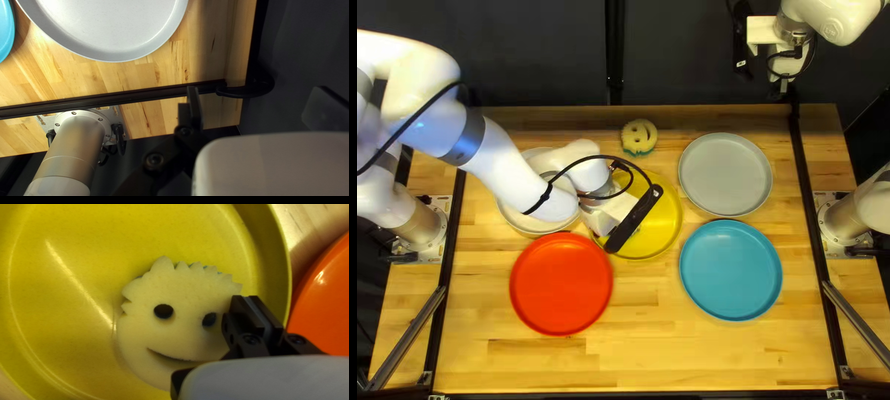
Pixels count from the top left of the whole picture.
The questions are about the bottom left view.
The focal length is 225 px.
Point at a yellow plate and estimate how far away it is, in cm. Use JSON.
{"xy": [57, 299], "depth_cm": 19.7}
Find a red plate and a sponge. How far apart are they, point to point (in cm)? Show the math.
Red plate: at (331, 305), depth ≈ 20.7 cm
Sponge: at (180, 338), depth ≈ 16.9 cm
Difference across the image ≈ 14.5 cm
Depth difference = 20.7 - 16.9 = 3.8 cm
Straight-line distance = sqrt(difference across the image^2 + depth difference^2) = sqrt(14.5^2 + 3.8^2) = 15.0 cm
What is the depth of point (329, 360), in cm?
7.9
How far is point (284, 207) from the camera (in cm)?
18.8
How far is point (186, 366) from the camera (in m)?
0.176
